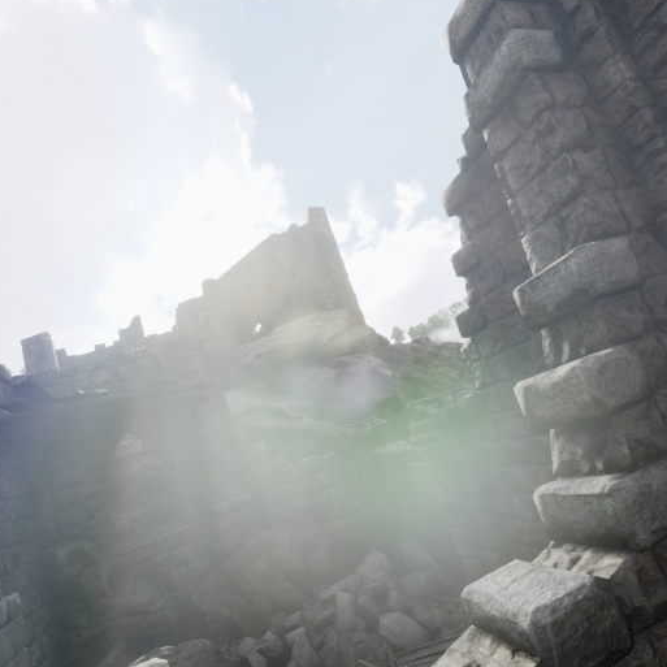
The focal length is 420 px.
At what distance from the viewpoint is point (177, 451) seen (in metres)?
11.3

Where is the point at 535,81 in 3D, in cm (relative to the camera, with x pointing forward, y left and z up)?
(438, -201, 251)

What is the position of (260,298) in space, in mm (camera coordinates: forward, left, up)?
(28345, 4998, 2287)

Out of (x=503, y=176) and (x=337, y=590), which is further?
(x=337, y=590)

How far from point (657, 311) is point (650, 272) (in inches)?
15.7

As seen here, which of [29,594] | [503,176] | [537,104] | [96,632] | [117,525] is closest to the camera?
[537,104]

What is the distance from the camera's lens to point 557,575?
3010 mm

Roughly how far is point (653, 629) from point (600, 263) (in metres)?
2.82

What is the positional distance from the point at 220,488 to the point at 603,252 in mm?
10132

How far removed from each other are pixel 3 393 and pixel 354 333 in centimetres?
1578

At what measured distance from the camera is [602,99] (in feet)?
15.1

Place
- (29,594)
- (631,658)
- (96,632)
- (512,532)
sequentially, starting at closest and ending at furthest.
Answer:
(631,658)
(512,532)
(29,594)
(96,632)

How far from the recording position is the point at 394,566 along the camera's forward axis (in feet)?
35.9

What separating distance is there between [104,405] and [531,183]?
7.72m

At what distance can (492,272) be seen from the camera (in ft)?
22.2

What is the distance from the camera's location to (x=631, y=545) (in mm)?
2999

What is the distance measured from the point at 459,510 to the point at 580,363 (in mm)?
5728

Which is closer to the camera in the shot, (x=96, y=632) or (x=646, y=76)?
(x=646, y=76)

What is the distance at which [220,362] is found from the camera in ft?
83.9

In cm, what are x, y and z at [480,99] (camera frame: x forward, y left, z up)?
(485, -163, 260)

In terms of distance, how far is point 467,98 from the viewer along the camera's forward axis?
16.4 feet

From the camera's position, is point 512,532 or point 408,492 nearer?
point 512,532

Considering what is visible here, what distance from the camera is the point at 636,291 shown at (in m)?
3.87
